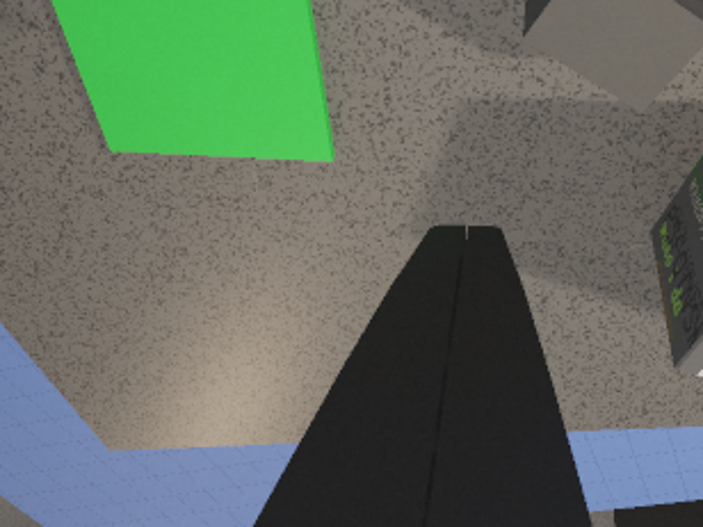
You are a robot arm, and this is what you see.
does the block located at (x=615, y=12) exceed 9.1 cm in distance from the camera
yep
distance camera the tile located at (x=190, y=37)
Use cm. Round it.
21 cm
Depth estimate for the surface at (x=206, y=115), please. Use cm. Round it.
23 cm
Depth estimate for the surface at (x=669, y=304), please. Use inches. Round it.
8 in
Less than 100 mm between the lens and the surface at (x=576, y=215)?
nope
